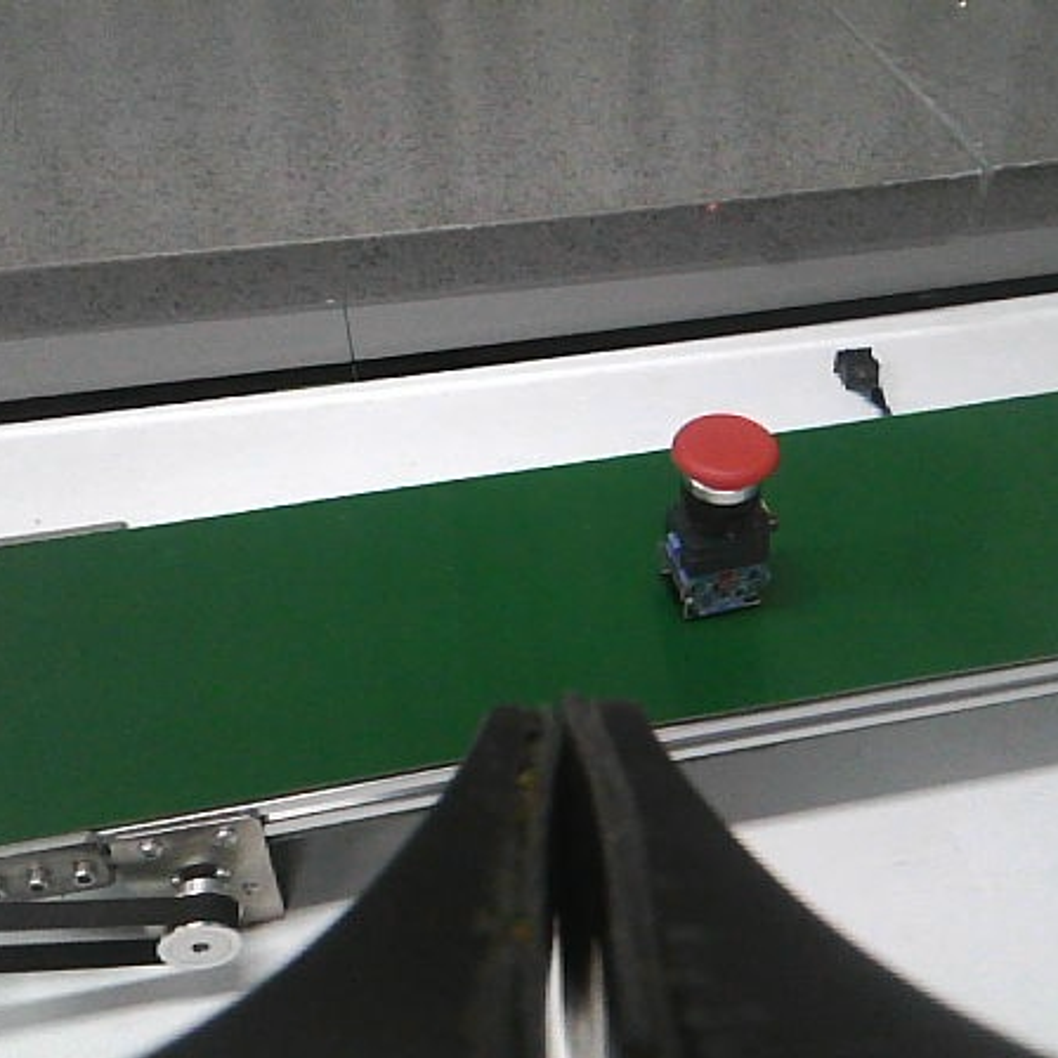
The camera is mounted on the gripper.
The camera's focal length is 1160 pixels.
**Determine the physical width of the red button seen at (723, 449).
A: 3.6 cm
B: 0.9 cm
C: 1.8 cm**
A

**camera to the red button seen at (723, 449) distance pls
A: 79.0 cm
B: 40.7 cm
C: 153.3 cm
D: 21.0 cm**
B

